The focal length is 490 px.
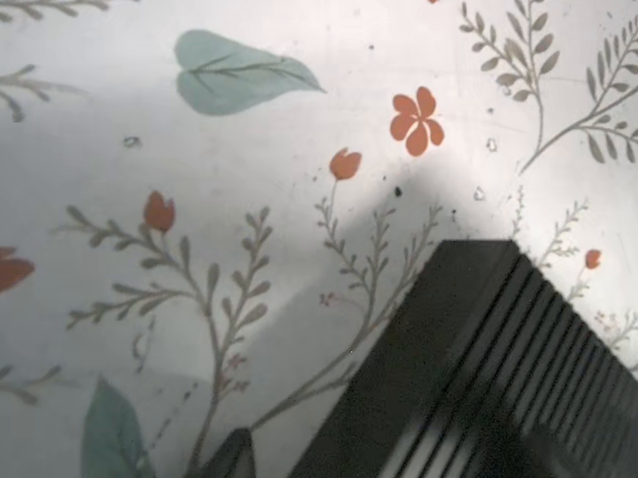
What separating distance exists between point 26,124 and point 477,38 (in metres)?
0.110

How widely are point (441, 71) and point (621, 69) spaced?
7.3cm

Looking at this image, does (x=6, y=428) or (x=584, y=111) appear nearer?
(x=6, y=428)

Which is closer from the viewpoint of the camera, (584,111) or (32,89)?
(32,89)

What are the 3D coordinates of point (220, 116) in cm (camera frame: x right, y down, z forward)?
(-2.1, -2.6, 11.0)

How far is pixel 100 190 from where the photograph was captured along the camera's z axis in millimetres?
103

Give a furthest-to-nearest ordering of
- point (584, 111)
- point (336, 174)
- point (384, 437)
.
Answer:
point (584, 111), point (336, 174), point (384, 437)

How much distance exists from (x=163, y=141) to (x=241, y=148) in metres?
0.016

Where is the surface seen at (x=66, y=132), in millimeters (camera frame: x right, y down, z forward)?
(-48, -20, 101)

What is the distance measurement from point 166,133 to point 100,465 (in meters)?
0.060

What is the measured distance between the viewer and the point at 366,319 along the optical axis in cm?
11.9

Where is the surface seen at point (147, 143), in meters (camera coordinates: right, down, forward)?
(-0.034, -0.019, 0.106)

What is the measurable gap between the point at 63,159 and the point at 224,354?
0.156ft

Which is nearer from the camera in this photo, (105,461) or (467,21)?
(105,461)

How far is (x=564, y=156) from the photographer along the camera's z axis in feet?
0.459

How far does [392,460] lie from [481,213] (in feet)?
0.217

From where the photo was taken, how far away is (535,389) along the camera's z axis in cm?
10.0

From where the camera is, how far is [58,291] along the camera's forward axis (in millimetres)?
101

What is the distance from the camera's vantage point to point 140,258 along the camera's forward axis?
0.105m

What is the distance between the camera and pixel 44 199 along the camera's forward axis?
10.0 centimetres

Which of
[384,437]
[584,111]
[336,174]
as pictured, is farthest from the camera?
[584,111]

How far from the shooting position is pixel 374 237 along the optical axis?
4.72 inches

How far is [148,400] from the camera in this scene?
0.344 ft
